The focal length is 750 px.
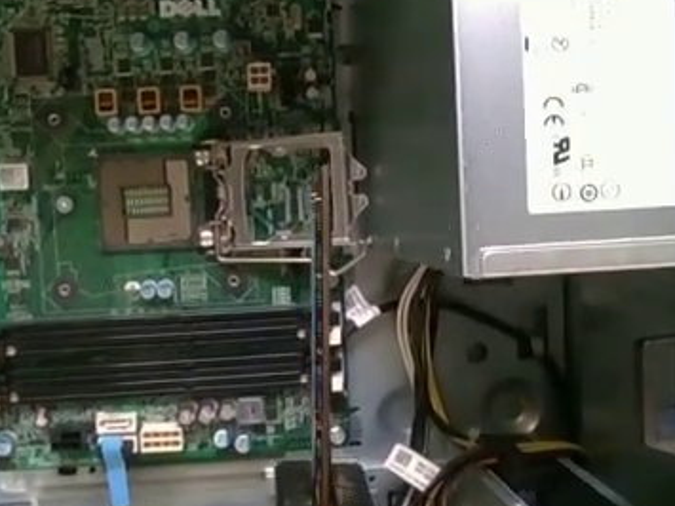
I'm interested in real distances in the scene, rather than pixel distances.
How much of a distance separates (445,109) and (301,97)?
0.136 meters

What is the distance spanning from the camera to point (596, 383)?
1.106 feet

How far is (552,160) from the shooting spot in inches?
8.08

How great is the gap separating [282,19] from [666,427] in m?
0.222

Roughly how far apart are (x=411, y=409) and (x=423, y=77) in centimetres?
18.3

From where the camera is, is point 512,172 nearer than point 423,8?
Yes

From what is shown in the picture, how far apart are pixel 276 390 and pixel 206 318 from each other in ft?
0.152

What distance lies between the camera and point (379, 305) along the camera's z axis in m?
0.347

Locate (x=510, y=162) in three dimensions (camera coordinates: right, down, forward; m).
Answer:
(0.045, -0.024, 0.204)

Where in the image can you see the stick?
(324, 362)

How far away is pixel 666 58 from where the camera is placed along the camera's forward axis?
0.209 metres

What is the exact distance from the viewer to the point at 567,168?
0.676ft

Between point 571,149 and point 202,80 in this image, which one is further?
point 202,80

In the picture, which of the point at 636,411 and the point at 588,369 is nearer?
the point at 636,411

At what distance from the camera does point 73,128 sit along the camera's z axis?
1.052 feet

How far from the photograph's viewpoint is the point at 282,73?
33.2 centimetres

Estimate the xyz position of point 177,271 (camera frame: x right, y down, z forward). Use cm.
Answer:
(-7.2, 0.8, 33.1)

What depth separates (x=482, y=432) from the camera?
1.165 feet
